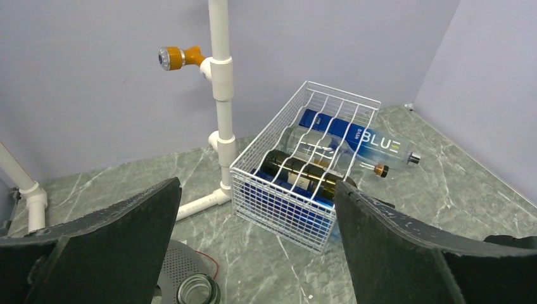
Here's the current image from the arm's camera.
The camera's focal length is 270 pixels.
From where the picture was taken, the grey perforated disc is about 43.9 cm away.
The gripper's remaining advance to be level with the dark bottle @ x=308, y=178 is 24.1 cm.
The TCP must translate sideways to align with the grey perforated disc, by 13.0 cm to the left.
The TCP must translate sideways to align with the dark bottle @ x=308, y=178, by 8.9 cm to the right.
